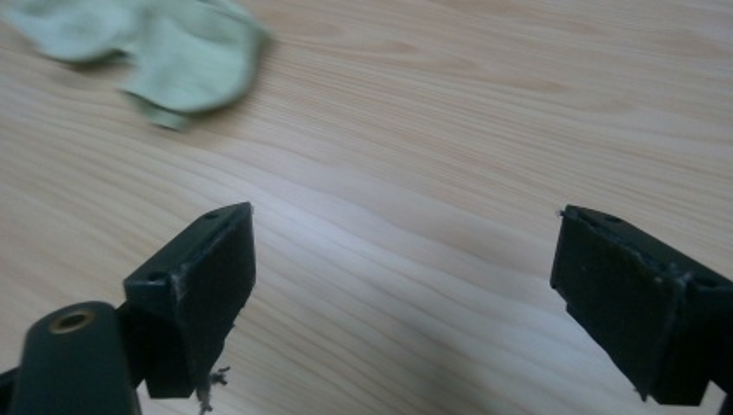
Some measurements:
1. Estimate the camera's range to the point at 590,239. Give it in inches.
The camera is 3.2 in from the point at 590,239.
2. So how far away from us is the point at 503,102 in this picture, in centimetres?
The depth is 19.8 cm.
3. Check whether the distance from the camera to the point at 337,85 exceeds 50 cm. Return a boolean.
False
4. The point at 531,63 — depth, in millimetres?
Estimated at 214 mm.
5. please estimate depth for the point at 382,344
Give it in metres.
Maybe 0.136 m.
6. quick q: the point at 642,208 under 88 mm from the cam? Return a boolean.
False
